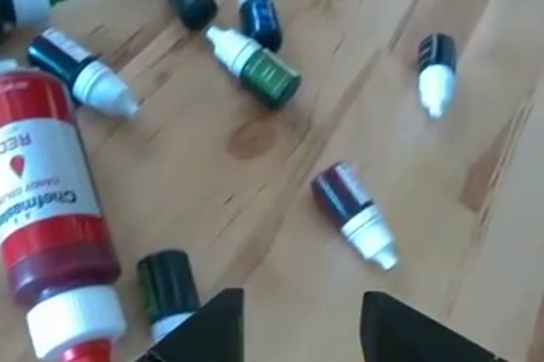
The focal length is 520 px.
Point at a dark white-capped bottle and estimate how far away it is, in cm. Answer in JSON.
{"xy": [168, 282], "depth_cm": 18.3}
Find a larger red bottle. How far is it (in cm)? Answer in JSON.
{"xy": [44, 197], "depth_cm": 16.5}
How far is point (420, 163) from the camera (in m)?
0.265
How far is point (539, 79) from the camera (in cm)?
32.7
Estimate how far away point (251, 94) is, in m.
0.252
